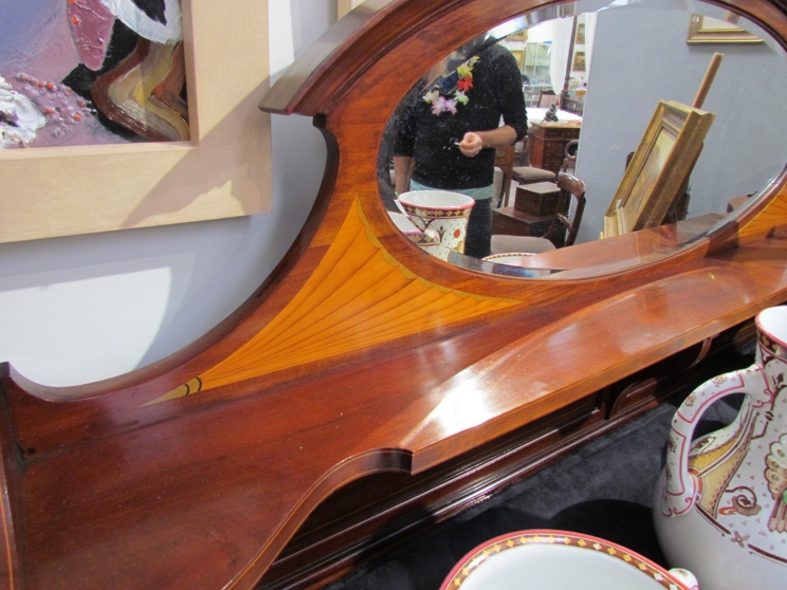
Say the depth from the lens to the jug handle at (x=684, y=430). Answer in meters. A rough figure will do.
Roughly 0.65m
